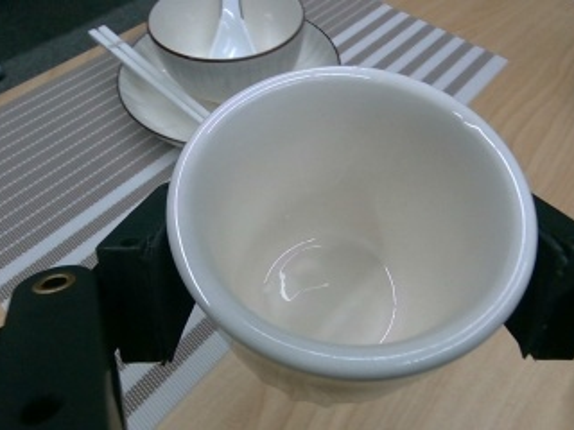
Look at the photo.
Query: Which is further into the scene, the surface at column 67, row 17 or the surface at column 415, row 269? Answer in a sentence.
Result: That would be the surface at column 67, row 17.
